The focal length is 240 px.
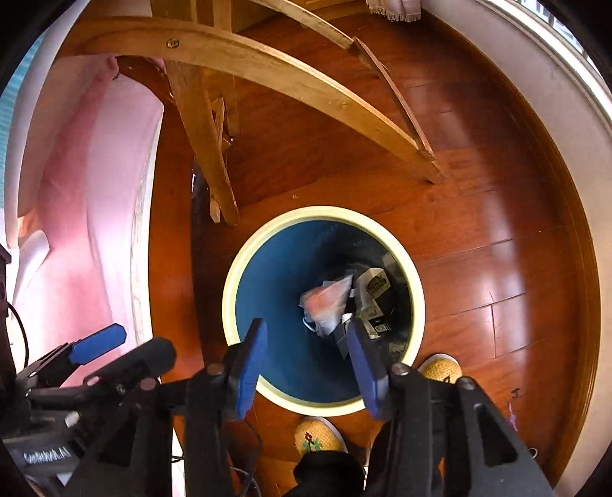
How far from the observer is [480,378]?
0.352m

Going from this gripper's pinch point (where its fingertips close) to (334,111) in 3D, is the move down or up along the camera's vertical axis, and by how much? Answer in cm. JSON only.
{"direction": "up", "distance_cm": 20.6}

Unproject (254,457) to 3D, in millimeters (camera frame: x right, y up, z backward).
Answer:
(-158, -586, -514)

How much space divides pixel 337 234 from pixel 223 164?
21.5cm

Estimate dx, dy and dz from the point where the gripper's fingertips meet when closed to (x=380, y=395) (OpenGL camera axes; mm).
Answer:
(26, -12, 57)

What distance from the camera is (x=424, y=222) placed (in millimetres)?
439

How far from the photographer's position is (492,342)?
0.355m

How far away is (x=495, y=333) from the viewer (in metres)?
0.355

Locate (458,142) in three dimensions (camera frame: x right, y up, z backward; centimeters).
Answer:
(36.4, 28.9, -41.9)

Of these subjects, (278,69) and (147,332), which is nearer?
(278,69)

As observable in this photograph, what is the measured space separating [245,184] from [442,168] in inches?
20.08

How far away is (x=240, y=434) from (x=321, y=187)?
28.44 inches

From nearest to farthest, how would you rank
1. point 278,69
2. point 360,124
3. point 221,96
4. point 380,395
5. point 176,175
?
point 380,395 → point 278,69 → point 360,124 → point 176,175 → point 221,96

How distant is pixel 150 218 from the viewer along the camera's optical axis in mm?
359

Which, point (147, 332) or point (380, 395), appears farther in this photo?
point (147, 332)

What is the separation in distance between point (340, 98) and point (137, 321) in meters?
0.413

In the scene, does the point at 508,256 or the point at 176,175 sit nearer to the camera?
the point at 508,256

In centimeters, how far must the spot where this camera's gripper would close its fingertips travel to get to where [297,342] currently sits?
28.4

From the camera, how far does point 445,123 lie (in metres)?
0.432

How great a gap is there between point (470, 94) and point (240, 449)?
4.101ft

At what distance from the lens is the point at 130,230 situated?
308 millimetres

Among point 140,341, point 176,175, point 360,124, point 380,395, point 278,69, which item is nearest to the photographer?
point 380,395

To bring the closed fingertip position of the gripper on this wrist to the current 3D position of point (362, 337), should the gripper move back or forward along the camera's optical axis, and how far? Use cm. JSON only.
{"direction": "back", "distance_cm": 2.5}

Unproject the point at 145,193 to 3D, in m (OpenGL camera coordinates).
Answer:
(-0.299, 0.130, -0.345)

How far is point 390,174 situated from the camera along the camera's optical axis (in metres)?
0.473

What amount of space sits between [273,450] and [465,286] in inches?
25.17

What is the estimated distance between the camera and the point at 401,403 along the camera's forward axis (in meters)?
0.065
